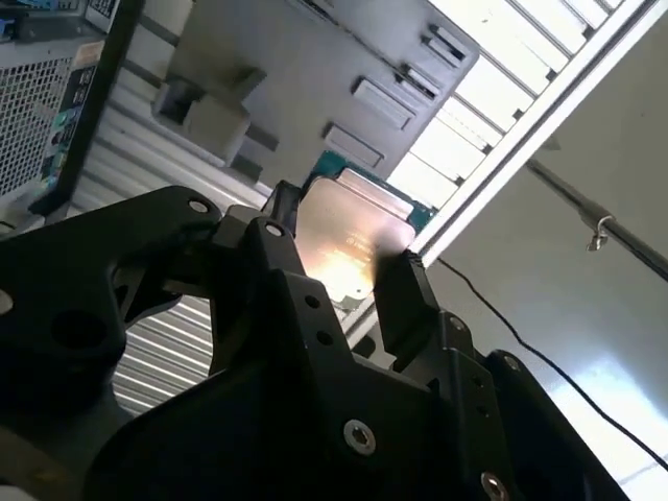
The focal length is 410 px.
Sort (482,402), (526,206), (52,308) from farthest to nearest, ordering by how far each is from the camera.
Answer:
(526,206), (482,402), (52,308)

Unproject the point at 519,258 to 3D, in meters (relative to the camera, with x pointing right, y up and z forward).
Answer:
(0.661, -0.030, 1.460)

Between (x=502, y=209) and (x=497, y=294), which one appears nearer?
(x=502, y=209)

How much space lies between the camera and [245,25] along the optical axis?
0.335m

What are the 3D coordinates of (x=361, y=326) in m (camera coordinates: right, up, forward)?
(0.035, -0.095, 0.512)

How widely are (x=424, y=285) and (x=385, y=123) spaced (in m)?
0.271

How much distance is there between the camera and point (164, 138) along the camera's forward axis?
38.8cm

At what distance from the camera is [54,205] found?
1.245ft

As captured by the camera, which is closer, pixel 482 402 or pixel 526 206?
pixel 482 402

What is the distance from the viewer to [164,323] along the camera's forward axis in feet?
1.671

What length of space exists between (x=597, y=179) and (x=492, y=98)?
3.804 feet

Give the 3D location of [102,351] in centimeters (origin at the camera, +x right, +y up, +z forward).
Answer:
(-3.4, -1.5, 6.0)

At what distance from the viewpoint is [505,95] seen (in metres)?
0.373

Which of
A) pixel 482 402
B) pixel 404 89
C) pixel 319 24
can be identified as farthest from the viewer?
pixel 404 89

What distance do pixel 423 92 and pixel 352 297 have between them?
254 mm

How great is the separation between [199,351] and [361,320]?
0.215 meters

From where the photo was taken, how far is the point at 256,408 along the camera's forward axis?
0.069m

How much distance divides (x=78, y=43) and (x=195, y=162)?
0.442 ft

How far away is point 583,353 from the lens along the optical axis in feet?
5.619

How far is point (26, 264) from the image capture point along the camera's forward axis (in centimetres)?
6.6

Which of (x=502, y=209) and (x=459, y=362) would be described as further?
(x=502, y=209)

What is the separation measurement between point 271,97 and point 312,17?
7.3 cm

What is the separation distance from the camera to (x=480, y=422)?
7.8 centimetres
